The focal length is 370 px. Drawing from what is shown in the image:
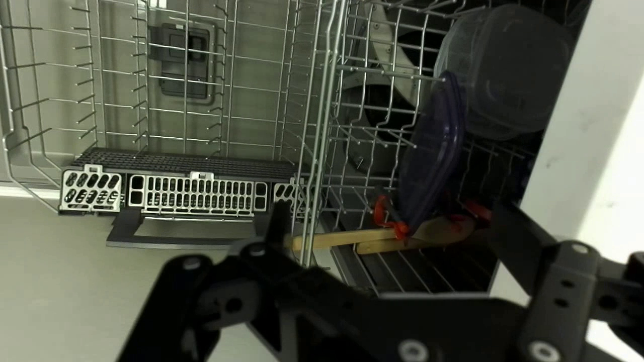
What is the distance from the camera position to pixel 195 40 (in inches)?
30.63

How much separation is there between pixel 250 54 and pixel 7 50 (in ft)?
1.36

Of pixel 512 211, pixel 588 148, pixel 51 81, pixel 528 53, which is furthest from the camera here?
pixel 51 81

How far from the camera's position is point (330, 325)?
0.263 feet

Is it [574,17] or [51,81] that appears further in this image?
[51,81]

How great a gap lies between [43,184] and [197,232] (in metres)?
0.40

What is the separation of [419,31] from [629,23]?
0.37 m

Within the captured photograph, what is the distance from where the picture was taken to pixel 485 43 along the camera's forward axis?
0.43 m

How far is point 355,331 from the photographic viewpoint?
76 mm

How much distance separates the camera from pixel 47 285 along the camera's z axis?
62.7 cm

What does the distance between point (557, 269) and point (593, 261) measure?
19mm

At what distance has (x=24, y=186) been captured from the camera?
820 millimetres

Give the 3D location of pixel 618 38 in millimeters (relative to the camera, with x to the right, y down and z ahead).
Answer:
(132, -64, 166)

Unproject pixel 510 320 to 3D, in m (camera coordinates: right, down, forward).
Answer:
(0.045, 0.033, 0.089)

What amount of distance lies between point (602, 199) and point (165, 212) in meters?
0.69

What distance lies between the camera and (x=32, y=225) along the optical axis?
2.583ft

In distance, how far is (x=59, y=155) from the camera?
31.56 inches

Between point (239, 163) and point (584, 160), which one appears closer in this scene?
point (584, 160)

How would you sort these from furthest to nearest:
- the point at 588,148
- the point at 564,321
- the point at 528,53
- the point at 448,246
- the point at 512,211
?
the point at 448,246
the point at 528,53
the point at 588,148
the point at 512,211
the point at 564,321

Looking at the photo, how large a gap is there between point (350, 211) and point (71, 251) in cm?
55.8

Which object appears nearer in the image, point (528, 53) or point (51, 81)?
point (528, 53)

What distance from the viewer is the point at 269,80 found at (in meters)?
0.84

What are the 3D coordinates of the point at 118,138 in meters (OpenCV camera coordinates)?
(-0.453, -0.097, 0.814)
